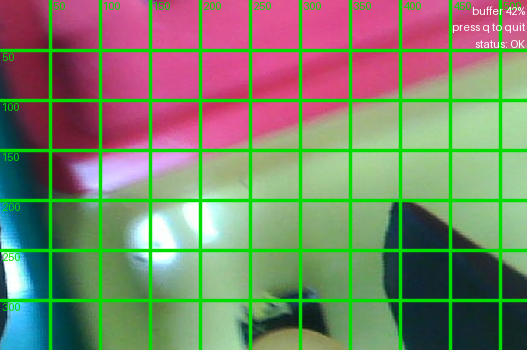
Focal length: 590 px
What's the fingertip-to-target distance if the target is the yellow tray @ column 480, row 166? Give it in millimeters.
150
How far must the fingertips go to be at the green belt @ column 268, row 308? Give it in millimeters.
115
